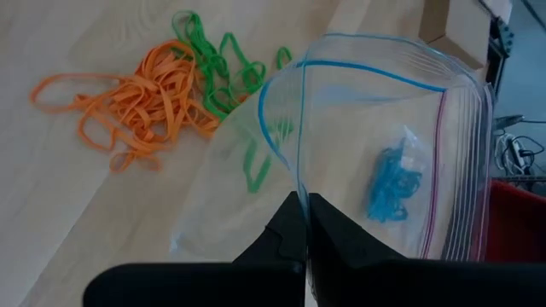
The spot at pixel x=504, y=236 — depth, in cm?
117.6
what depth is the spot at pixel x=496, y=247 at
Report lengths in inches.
45.3
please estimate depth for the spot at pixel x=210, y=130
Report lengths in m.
0.289
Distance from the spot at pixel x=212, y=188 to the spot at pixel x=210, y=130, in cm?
6.2
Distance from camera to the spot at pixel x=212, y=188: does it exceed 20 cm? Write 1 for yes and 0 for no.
1
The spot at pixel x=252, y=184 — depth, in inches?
12.4
